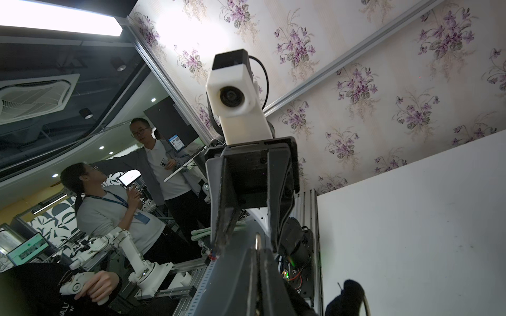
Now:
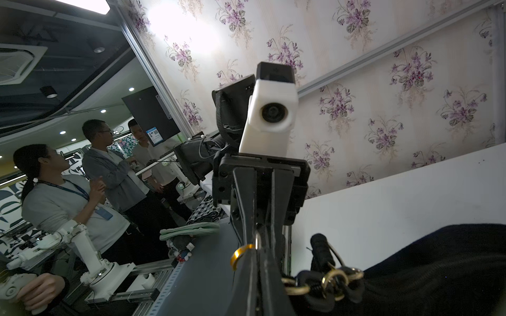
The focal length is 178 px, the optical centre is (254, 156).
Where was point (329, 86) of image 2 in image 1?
[346, 68]
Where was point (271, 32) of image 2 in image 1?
[277, 21]
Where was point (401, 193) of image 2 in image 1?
[442, 176]
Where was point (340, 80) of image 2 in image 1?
[358, 60]
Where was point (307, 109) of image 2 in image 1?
[324, 96]
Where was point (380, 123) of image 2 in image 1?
[410, 100]
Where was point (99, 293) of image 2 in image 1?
[145, 290]
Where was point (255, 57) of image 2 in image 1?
[263, 50]
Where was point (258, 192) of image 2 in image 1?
moved
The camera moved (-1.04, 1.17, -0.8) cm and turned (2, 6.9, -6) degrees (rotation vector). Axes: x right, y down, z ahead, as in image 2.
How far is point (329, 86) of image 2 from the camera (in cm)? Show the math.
Same point in image 1: (346, 68)
Lens distortion: small, but non-square pixels can throw off triangulation
Depth by eye ≈ 61.2 cm
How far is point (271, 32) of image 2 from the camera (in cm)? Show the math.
Same point in image 1: (277, 21)
Lens distortion: small, but non-square pixels can throw off triangulation
Depth by eye ≈ 58.1 cm
